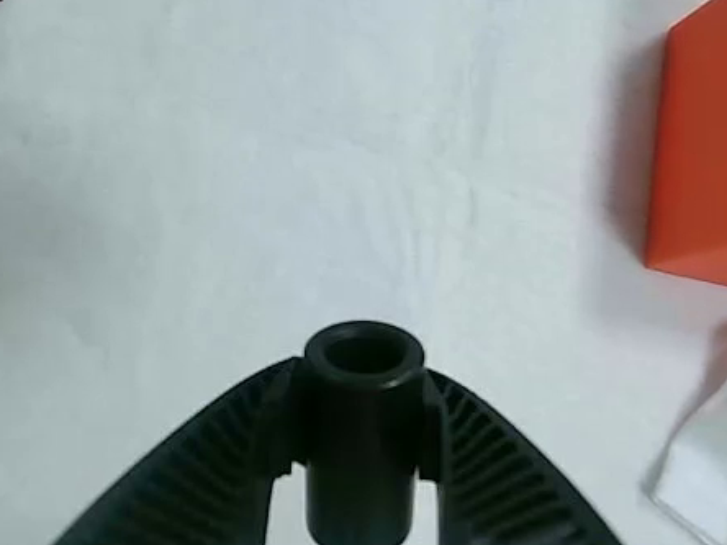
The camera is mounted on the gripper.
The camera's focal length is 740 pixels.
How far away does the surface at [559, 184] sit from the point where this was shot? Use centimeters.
Approximately 27.2cm.
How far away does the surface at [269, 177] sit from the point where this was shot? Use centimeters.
Approximately 24.9cm.
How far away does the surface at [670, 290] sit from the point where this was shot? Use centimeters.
Approximately 27.5cm.
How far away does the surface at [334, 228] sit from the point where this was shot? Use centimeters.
Approximately 25.1cm.
